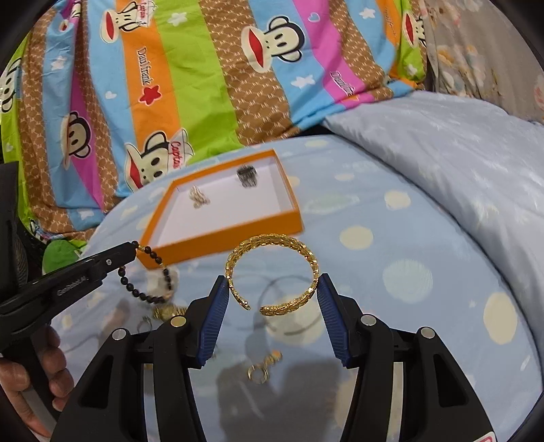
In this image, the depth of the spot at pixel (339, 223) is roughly 22.6 centimeters.
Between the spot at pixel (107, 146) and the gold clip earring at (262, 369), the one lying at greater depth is the spot at pixel (107, 146).
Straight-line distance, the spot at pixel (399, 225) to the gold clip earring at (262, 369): 19.3 centimeters.
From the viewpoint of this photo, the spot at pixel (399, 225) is 20.0 centimeters away.
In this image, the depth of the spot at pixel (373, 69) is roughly 47.1 centimeters.
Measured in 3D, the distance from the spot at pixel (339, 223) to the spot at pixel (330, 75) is 51.8 centimeters.
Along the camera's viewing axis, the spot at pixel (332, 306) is 9.0 centimeters out.
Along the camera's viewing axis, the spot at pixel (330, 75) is 48.1 centimeters out.
